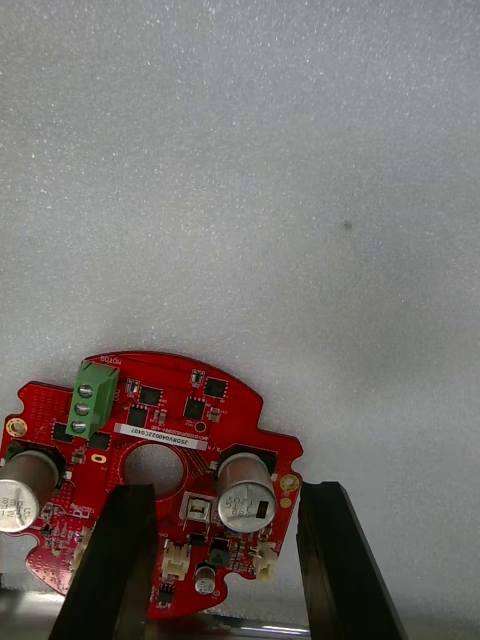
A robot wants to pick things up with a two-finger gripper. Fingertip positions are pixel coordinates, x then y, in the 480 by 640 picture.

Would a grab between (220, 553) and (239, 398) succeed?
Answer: Yes

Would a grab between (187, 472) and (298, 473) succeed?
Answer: Yes

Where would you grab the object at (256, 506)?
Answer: [[180, 488], [307, 471]]

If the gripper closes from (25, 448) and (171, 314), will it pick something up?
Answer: No

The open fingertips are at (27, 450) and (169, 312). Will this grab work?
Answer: No

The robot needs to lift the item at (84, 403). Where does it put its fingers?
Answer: [[39, 390], [154, 394]]

